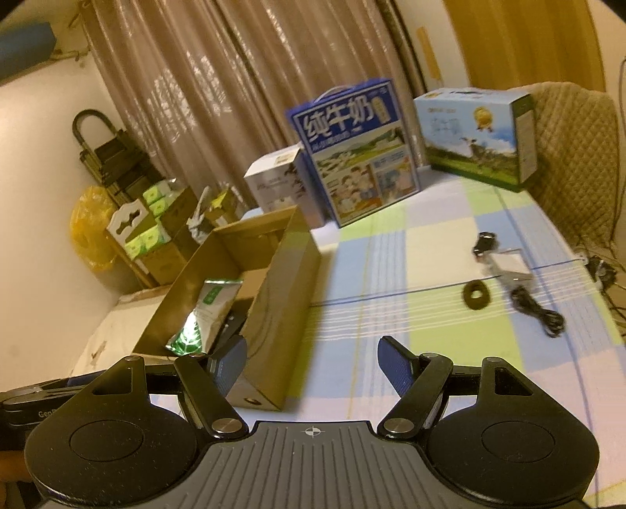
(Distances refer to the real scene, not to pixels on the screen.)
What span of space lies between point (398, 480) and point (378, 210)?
0.645 metres

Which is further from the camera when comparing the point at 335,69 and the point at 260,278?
the point at 335,69

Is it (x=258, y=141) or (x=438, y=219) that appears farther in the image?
(x=258, y=141)

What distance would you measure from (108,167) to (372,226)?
1794 millimetres

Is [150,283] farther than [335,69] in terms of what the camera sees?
Yes

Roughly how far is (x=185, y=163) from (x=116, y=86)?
84.6 cm

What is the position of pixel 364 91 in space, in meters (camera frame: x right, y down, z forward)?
(0.102, -0.350, 0.492)

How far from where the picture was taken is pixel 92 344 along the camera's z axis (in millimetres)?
1287

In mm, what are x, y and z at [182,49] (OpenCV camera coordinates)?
(-762, -1291, 1223)

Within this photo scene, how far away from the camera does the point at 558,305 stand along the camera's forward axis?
298 millimetres

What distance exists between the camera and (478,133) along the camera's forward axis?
498 millimetres

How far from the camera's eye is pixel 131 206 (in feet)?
4.760

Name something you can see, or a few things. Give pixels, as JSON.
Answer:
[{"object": "clear bag", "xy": [509, 264]}, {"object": "black cable", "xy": [538, 313]}, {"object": "dark ring", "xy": [476, 295]}]

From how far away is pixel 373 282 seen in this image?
491 mm

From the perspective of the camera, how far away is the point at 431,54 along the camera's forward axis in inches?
30.50

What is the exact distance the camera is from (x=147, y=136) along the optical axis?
1672mm

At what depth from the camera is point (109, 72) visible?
131.7 cm

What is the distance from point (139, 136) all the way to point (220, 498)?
230.2 cm
